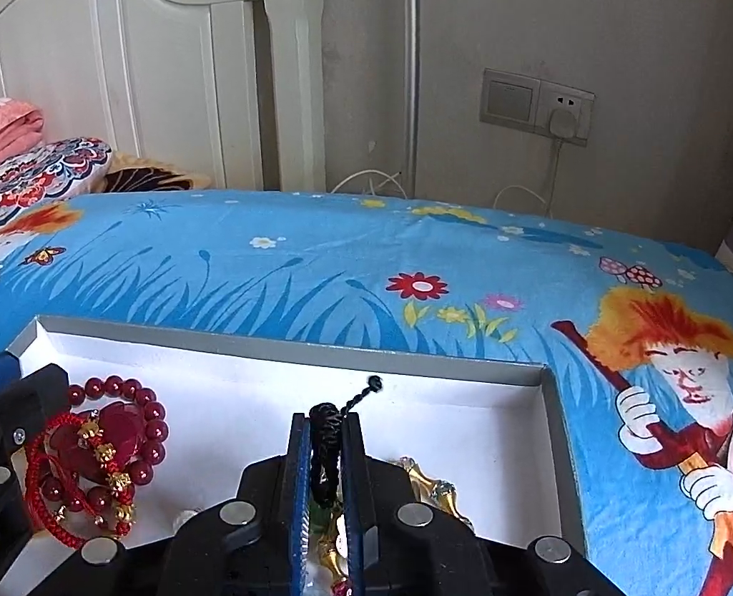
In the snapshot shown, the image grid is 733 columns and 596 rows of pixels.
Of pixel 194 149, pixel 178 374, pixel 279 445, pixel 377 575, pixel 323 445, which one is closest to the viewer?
pixel 377 575

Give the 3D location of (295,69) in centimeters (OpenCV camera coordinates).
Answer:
(-10.5, -37.0, 63.6)

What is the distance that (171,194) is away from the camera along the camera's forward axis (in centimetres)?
41.3

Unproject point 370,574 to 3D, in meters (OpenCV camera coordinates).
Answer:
(0.002, 0.047, 0.065)

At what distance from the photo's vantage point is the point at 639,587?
0.439 feet

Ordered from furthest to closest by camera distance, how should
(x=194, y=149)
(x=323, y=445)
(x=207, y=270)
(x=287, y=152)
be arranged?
(x=194, y=149)
(x=287, y=152)
(x=207, y=270)
(x=323, y=445)

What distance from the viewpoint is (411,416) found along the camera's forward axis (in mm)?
207

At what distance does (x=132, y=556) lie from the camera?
0.204 ft

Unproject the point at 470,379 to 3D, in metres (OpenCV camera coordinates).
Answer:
(0.050, 0.038, 0.205)

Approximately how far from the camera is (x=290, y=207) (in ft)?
1.286

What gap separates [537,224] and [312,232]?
0.210 meters

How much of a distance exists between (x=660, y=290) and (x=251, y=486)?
36.4 cm

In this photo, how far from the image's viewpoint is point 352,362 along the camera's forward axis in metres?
0.208

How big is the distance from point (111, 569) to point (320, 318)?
0.730 feet

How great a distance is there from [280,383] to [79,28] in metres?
1.039

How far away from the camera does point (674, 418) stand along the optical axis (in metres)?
0.208

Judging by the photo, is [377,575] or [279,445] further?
[279,445]

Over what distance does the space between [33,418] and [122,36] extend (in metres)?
0.932

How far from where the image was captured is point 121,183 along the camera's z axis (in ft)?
2.361

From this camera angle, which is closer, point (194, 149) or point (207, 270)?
point (207, 270)

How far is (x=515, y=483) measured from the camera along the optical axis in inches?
6.96

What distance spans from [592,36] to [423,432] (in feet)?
2.082

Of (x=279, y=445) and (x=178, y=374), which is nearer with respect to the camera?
(x=279, y=445)
